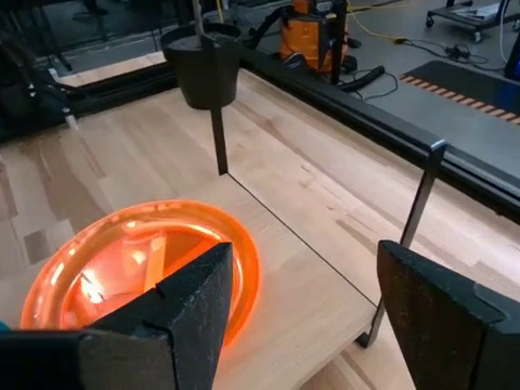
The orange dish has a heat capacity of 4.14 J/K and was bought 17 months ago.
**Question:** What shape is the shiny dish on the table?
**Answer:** It is round, with a raised rim.

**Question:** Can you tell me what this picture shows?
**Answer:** A gripper's dark fingers reach over a wooden work surface holding a shiny round dish, with a dark bucket-like container and workshop equipment further back.

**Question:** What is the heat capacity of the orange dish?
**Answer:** The orange dish has a heat capacity of 4.14 J/K.

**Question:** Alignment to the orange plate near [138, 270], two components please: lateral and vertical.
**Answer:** 0.114 metres to the left; 0.090 metres down

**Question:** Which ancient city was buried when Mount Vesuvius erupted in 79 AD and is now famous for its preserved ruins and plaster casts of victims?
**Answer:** That city was Pompeii.

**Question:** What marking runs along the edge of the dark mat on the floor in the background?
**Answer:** Diagonal warning stripes

